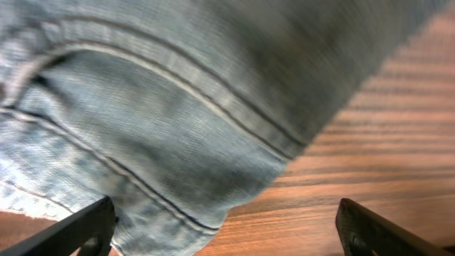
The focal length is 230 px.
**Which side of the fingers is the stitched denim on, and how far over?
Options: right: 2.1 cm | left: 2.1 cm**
left: 2.1 cm

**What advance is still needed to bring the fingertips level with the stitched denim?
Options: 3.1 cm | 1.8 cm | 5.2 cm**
1.8 cm

